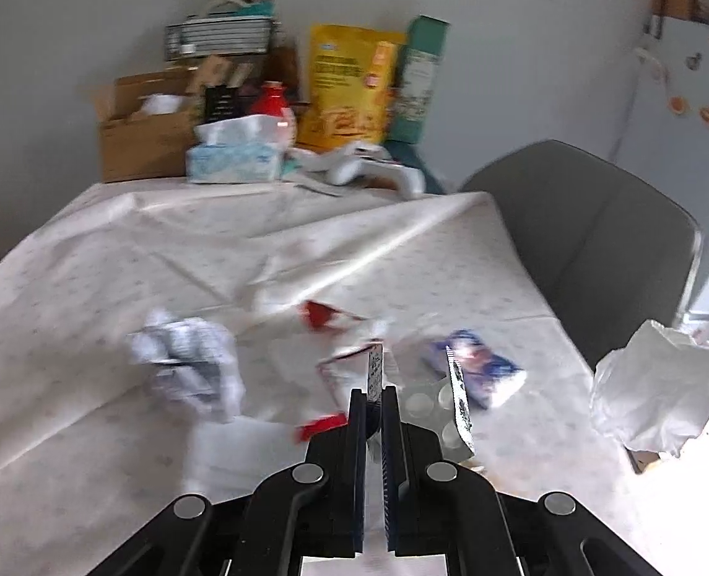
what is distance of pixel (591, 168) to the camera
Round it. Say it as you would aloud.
fifty-seven centimetres
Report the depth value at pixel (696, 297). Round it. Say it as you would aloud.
thirty-nine centimetres
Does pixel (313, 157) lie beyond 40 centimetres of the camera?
yep
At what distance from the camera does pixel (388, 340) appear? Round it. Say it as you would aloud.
thirty-three centimetres
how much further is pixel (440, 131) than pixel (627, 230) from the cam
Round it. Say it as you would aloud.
fifty-one centimetres
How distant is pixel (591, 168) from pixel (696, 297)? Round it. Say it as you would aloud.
thirty centimetres
